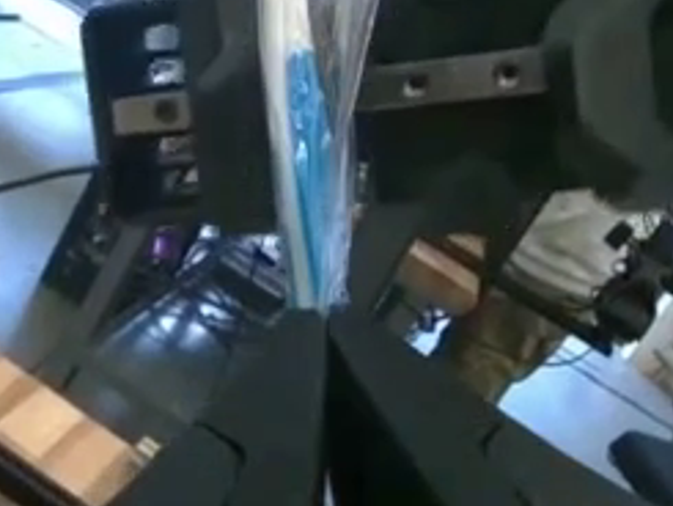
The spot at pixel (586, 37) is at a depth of 6.6 inches.
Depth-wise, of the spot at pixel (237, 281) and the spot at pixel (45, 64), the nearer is the spot at pixel (237, 281).
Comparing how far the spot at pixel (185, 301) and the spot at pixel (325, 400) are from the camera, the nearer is the spot at pixel (325, 400).
